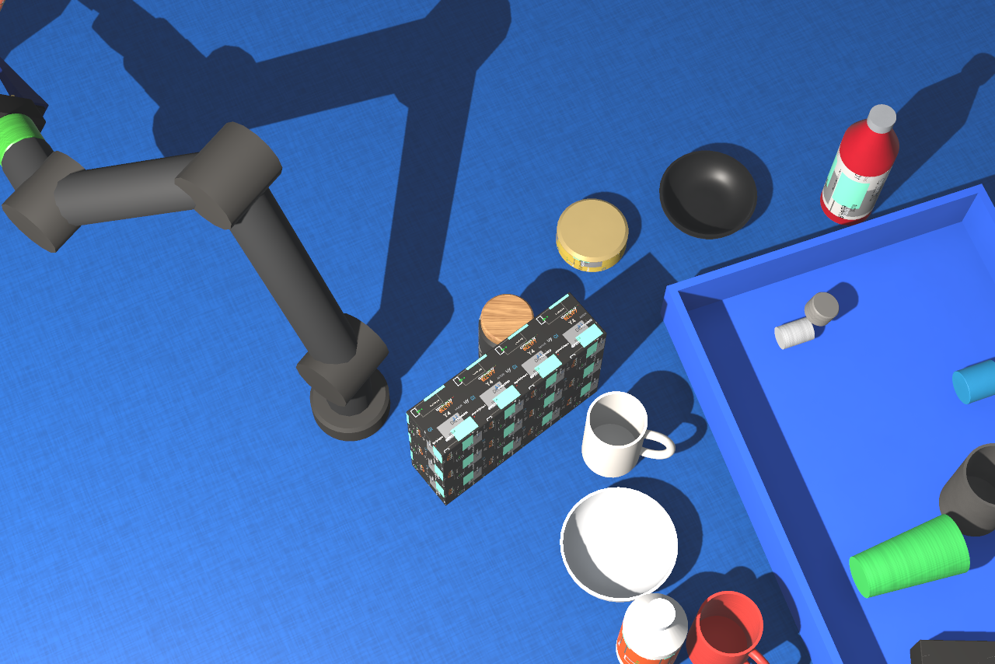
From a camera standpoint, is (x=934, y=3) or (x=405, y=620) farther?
(x=934, y=3)

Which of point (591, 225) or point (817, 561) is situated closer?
point (817, 561)

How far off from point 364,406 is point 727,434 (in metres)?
0.406

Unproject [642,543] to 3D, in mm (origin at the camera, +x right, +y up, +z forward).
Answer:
(161, -234, 1853)

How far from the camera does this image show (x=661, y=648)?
1.694 m

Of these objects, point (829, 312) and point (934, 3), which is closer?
point (829, 312)

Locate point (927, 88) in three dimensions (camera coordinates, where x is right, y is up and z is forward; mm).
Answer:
(542, 307, 2103)

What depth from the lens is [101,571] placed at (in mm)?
1840

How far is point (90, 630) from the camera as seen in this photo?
1.813 meters

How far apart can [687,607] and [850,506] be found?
22.1 cm

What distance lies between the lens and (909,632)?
5.964ft

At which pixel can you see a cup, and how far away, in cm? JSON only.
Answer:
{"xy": [912, 558], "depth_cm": 178.8}

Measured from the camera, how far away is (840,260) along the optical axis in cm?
199.9

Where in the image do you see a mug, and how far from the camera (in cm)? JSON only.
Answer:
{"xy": [619, 428], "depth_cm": 190.9}

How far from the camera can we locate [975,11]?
2151 mm

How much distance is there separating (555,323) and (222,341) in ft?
1.379

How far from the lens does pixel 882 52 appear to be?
2.124 m

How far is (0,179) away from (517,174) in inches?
24.86

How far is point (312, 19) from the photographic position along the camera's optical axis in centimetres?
213.6
